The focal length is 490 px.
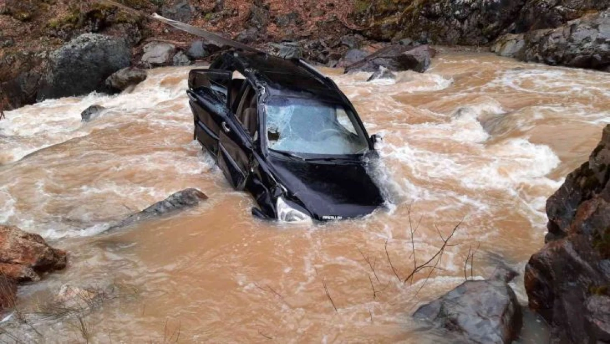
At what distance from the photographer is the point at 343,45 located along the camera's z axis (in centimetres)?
1612

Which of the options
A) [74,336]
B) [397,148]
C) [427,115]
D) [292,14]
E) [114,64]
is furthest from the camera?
[292,14]

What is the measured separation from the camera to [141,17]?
17.2 m

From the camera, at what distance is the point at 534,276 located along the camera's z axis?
11.5ft

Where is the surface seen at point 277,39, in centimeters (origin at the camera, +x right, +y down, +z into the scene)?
(-93, -450, 1667)

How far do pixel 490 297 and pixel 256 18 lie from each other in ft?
51.5

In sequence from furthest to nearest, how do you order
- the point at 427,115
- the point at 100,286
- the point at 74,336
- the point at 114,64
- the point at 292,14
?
1. the point at 292,14
2. the point at 114,64
3. the point at 427,115
4. the point at 100,286
5. the point at 74,336

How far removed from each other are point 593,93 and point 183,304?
9062 millimetres

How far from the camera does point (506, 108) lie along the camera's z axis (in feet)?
31.2

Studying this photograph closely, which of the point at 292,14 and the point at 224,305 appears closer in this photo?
the point at 224,305

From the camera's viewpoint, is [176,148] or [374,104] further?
[374,104]

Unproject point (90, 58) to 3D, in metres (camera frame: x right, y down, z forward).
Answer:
(-6.21, -3.27, 14.12)

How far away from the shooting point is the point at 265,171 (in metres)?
5.50

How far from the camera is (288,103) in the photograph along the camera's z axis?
241 inches

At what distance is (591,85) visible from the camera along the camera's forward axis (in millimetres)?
10094

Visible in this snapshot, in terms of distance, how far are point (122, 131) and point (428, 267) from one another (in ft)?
22.3

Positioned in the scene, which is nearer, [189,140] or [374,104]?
[189,140]

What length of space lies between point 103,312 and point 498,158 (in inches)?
230

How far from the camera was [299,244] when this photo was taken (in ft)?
16.0

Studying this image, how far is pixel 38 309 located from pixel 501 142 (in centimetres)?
680

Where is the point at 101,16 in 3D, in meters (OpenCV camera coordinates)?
(-6.88, -5.24, 16.50)

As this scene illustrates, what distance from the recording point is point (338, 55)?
51.0ft

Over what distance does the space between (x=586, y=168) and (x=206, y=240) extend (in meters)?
3.49
